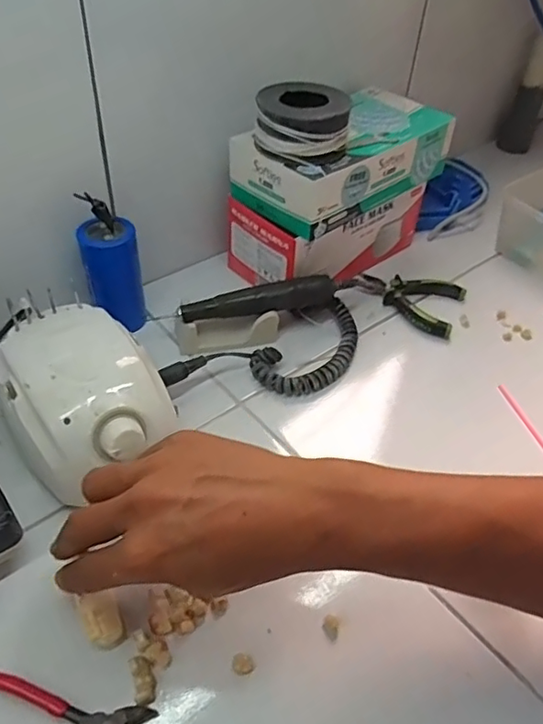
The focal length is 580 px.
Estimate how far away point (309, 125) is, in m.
0.496
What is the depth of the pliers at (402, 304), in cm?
61.3
